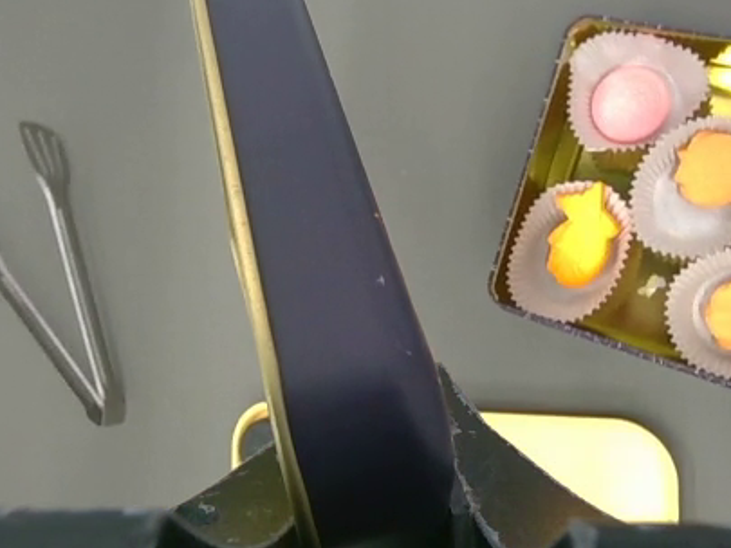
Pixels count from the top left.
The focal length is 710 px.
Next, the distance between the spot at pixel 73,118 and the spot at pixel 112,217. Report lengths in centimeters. Just about 10.8 cm.
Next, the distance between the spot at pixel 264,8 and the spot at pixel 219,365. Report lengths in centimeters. Just about 48.4 cm.
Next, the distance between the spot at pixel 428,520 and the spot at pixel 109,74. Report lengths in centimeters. Just about 63.8 cm.
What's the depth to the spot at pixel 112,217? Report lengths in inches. Depth: 24.3 in.
